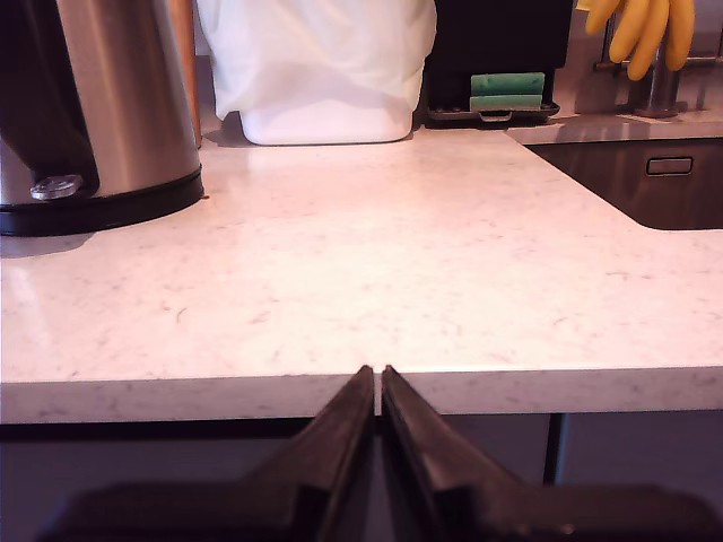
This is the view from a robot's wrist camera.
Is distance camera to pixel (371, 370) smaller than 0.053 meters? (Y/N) N
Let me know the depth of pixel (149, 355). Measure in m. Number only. 0.190
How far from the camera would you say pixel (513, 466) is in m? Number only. 0.187
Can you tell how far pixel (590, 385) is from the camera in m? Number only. 0.175
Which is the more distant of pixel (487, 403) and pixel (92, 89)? pixel (92, 89)
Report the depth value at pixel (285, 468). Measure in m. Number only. 0.083
